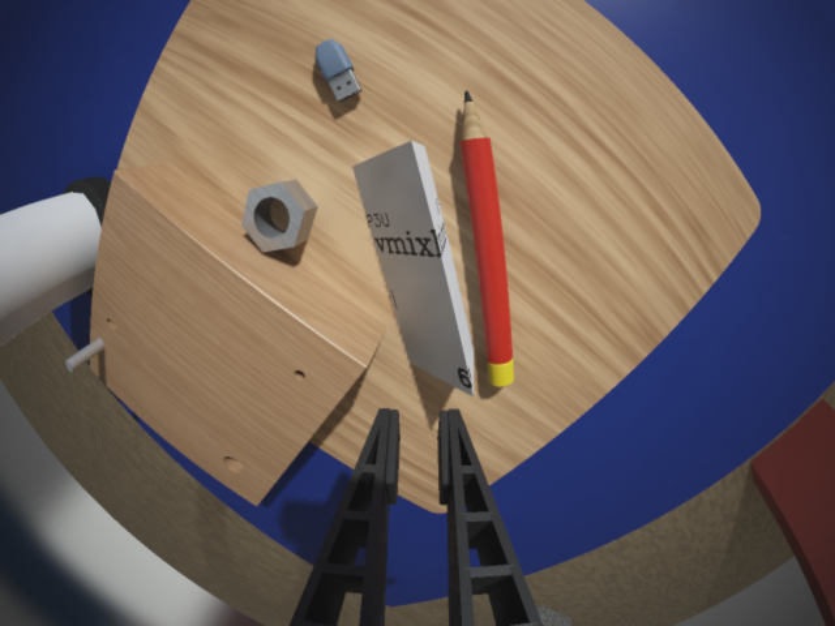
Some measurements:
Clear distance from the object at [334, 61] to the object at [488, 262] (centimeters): 4.7
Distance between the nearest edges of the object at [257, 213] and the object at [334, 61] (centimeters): 4.5
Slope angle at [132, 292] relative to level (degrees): 0
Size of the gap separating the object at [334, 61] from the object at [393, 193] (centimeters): 3.2
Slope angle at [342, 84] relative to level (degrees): 0
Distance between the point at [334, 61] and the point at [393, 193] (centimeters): 7.1
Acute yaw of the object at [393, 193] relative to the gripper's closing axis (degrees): 75
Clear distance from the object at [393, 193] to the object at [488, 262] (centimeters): 0.7
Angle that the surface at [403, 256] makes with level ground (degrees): 48
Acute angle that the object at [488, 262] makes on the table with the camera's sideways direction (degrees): 80
